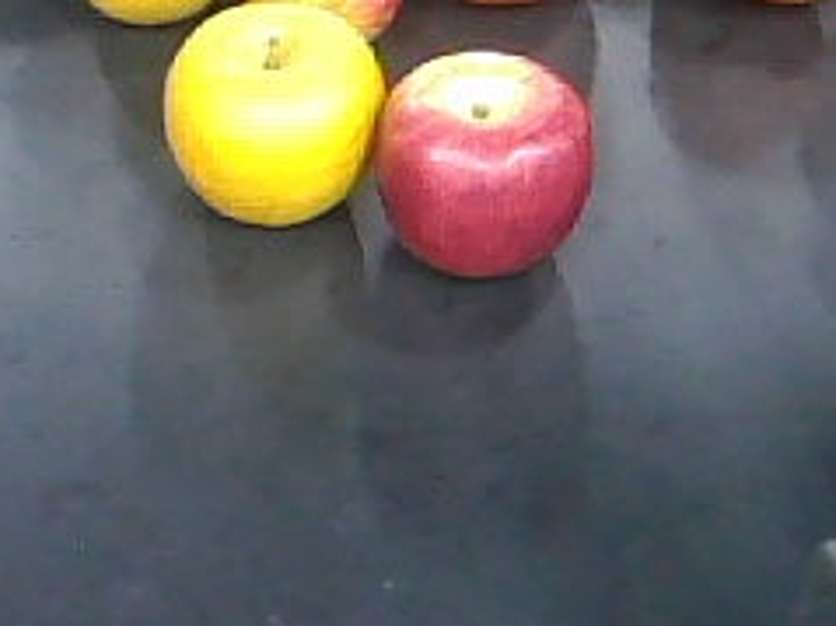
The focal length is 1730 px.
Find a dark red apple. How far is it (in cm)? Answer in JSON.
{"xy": [480, 134], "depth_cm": 59.4}
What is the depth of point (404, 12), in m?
0.747
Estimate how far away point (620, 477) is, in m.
0.566
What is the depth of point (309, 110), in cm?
61.2
